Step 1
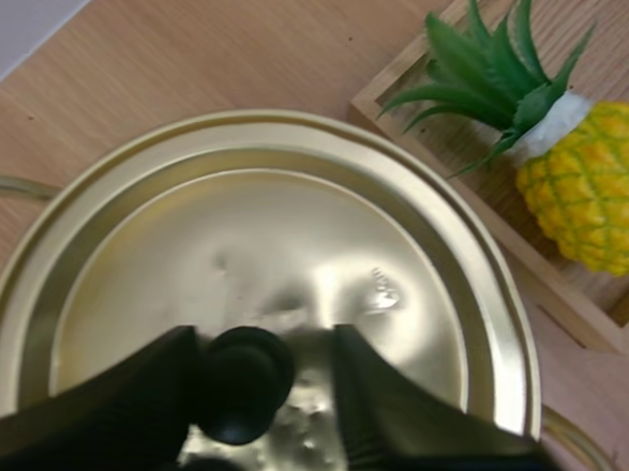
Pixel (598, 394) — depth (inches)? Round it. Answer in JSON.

{"value_in": 8}

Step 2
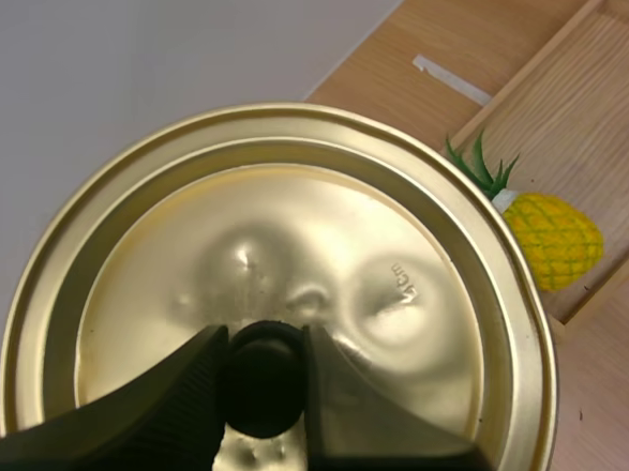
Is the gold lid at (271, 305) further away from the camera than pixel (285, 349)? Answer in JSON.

{"value": true}

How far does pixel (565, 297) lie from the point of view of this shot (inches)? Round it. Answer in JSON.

{"value_in": 12}

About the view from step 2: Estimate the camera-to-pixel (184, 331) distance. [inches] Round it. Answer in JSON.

{"value_in": 6}

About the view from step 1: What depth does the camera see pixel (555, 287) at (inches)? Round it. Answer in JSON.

{"value_in": 7}

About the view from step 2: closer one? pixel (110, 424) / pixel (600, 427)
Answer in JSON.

{"value": "pixel (110, 424)"}

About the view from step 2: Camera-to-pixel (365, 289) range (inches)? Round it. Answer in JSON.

{"value_in": 6}

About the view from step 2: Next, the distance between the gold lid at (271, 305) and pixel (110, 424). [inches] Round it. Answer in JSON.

{"value_in": 3}

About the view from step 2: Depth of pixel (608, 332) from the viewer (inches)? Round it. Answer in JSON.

{"value_in": 12}

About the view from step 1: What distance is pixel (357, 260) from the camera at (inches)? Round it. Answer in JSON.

{"value_in": 5}

